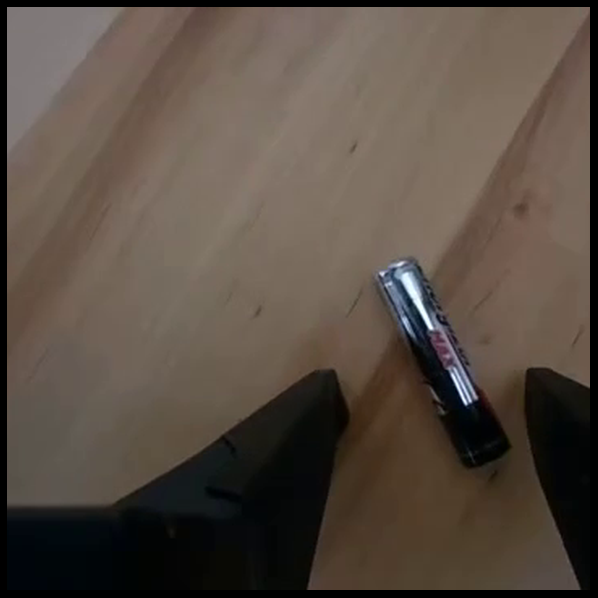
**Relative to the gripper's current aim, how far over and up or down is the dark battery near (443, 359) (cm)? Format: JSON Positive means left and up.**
{"left_cm": 0, "up_cm": 1}

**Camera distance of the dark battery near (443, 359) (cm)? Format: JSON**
{"answer_cm": 10}

